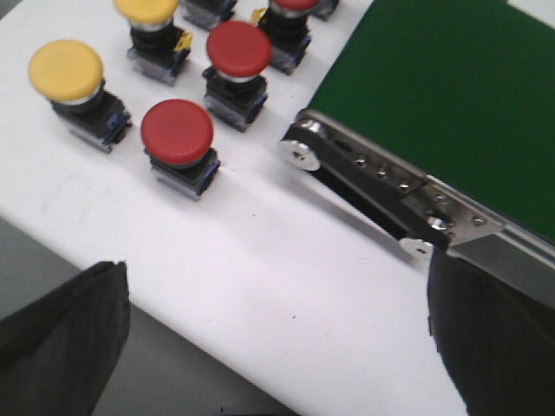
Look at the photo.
estimated width of the red button seen at (176, 127)	3.7 centimeters.
real length of the yellow mushroom-head push button seen at (66, 71)	7.6 centimeters.
the yellow mushroom-head push button seen at (66, 71) z-depth	23.1 centimeters.
